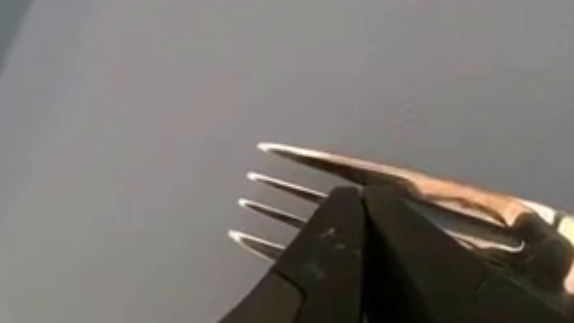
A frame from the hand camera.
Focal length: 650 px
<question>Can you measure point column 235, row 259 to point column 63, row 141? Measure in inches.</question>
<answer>1.7 in</answer>
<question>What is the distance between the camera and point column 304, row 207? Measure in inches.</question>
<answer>4.7 in</answer>
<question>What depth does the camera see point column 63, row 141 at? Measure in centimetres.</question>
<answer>13.3 cm</answer>
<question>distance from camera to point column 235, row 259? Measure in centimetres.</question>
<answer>12.1 cm</answer>
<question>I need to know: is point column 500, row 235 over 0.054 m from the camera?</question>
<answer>yes</answer>
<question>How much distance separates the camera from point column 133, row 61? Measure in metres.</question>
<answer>0.132 m</answer>
